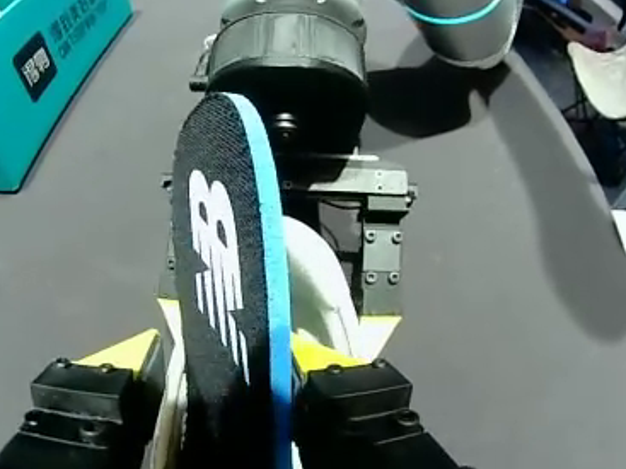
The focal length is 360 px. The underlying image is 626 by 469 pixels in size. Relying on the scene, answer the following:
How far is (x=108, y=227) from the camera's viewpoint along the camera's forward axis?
9.54 inches

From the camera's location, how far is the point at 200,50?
37.7cm

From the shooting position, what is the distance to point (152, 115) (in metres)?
0.310

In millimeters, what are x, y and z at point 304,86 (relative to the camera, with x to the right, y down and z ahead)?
(-2, -54, 125)

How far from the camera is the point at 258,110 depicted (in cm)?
13.5

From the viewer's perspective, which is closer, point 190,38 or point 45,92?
point 45,92

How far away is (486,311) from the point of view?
237mm

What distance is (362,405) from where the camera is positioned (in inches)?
3.10

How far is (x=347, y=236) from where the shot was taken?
26.0cm

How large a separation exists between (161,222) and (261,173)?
0.644 ft

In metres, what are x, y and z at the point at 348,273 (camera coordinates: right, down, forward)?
(0.025, 0.027, 0.245)

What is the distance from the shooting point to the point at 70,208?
0.809ft

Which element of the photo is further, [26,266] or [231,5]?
[26,266]

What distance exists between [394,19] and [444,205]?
339mm

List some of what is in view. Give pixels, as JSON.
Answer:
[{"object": "insole", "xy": [224, 258]}]

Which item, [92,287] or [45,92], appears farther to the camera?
[45,92]

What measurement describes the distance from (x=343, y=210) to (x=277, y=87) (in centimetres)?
15.5

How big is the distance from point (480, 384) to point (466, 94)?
12.04 inches
